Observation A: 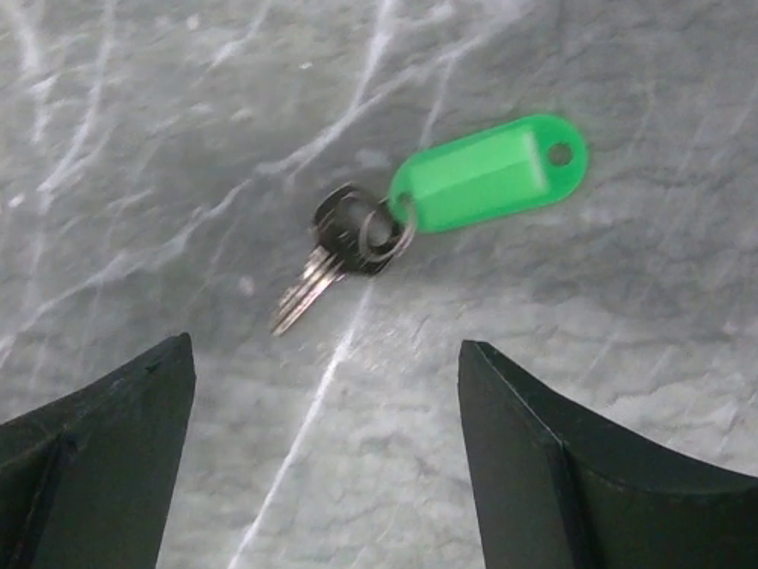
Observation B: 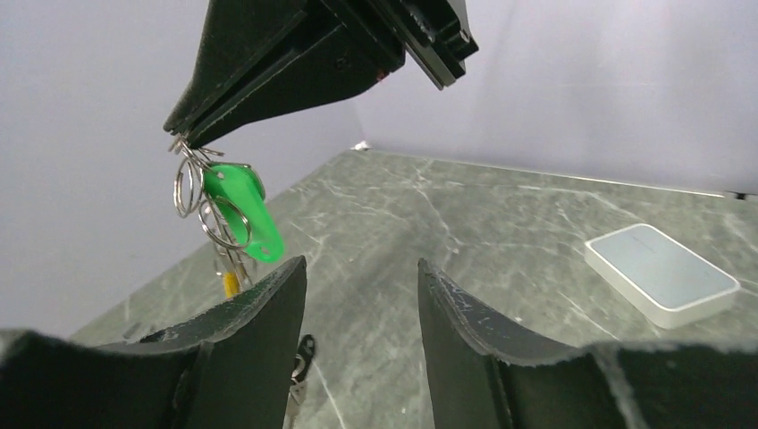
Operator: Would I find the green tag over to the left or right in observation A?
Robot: right
